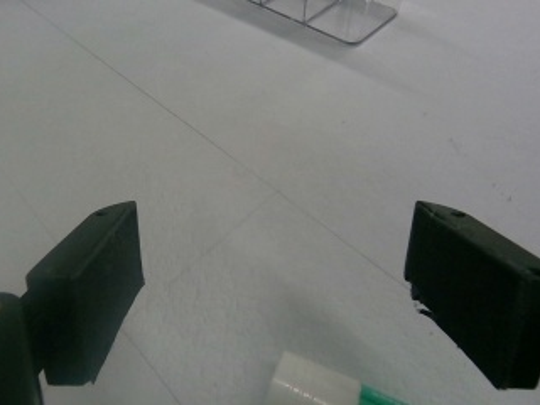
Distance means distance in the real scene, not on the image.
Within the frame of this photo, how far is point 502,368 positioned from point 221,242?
120mm

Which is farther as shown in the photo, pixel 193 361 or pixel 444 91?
pixel 444 91

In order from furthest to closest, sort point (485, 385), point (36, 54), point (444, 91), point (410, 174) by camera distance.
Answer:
point (36, 54) → point (444, 91) → point (410, 174) → point (485, 385)

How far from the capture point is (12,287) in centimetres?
15.6

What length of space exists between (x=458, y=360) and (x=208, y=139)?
157 mm

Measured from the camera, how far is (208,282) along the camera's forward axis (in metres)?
0.16

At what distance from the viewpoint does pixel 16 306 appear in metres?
0.06

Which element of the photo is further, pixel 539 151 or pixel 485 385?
pixel 539 151

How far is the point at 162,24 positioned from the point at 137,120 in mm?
104

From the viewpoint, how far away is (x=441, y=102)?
0.23m

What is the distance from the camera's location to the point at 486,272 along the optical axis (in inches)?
2.96

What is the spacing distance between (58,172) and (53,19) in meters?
0.17

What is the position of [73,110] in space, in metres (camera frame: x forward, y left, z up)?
(0.221, 0.124, 0.058)

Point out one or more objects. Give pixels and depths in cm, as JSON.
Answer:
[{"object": "white-and-green marker", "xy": [323, 387], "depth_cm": 11.5}]

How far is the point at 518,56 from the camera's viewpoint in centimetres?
24.9

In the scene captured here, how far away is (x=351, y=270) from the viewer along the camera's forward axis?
165 millimetres

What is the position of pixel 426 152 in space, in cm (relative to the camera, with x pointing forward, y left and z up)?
(20.3, -8.3, 2.7)

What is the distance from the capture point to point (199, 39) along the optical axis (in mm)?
261
